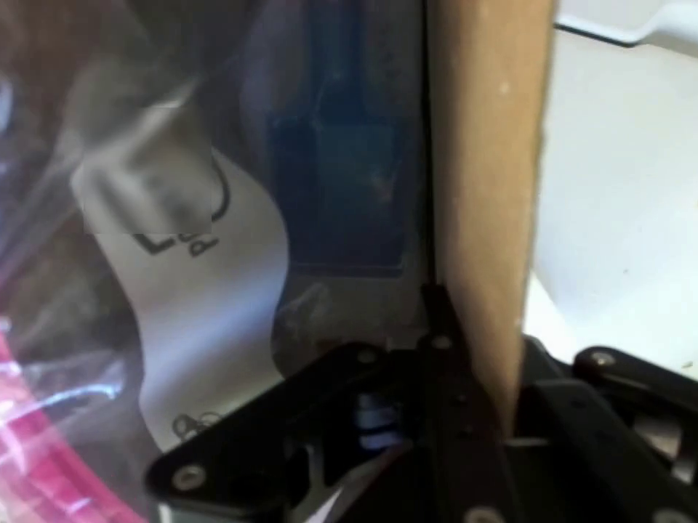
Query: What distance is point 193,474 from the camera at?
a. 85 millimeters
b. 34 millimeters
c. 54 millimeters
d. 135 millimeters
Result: a
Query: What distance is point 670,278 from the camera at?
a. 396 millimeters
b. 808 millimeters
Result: a
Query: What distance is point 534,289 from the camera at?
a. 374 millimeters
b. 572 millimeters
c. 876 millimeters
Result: a
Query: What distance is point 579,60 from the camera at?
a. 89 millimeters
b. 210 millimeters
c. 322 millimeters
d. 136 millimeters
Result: c
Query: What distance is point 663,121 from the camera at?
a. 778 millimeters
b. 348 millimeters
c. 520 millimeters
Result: b
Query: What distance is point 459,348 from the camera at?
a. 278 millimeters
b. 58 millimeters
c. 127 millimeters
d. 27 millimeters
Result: c
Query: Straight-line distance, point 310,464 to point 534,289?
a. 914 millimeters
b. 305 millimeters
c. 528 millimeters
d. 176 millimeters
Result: b
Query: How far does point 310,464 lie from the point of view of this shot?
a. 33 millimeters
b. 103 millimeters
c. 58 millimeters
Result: b
